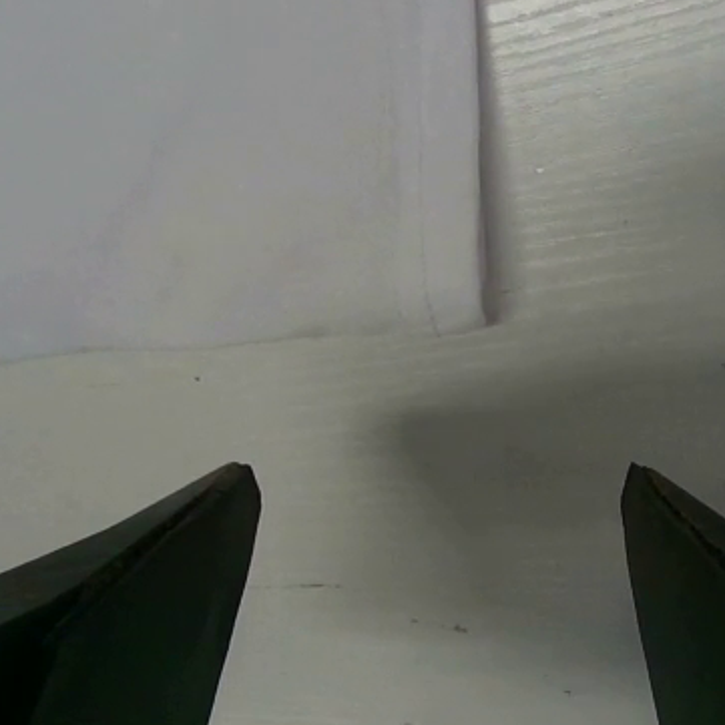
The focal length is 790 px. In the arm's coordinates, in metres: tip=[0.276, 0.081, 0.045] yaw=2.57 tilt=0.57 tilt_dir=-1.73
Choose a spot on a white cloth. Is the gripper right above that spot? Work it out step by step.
White cloth: pixel (131, 125)
Going straight down, the gripper lands at: (484, 416)
Error right in the picture: about -0.082 m
Error up in the picture: about 0.063 m
Picture right, in the arm's axes = (cos(yaw), sin(yaw)) = (cos(2.57), sin(2.57)) = (-0.841, 0.541)
Picture up, in the arm's axes = (-sin(yaw), cos(yaw)) = (-0.541, -0.841)
Move = error right * picture right + error up * picture up = -0.082 * (-0.841, 0.541) + 0.063 * (-0.541, -0.841) = (0.035, -0.097) m
Target = tip + move = (0.276, 0.081) + (0.035, -0.097) = (0.311, -0.016) m
Length of the move = sqrt(0.035^2 + (-0.097)^2) = 0.103 m
Lined up (within 0.02 m)? 0.103 >= 0.02, so no
